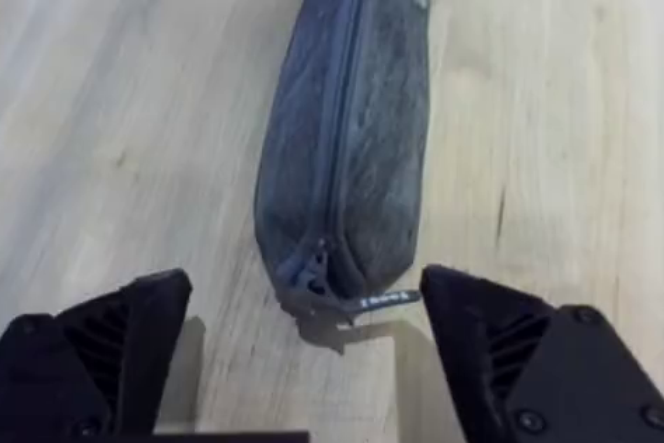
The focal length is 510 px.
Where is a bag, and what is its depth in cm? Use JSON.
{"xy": [341, 173], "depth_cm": 19.8}
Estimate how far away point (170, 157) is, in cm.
28.3
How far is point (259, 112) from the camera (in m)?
0.297
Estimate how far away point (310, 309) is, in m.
0.255
